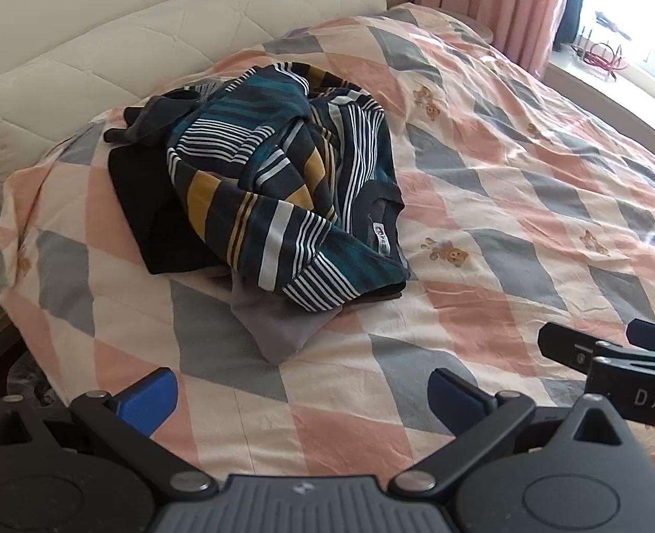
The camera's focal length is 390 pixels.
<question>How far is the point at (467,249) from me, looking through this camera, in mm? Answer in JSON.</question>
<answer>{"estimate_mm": 598}</answer>
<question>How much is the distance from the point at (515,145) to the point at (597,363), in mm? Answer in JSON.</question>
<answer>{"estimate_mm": 812}</answer>
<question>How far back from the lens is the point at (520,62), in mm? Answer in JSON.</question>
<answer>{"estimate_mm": 1448}</answer>
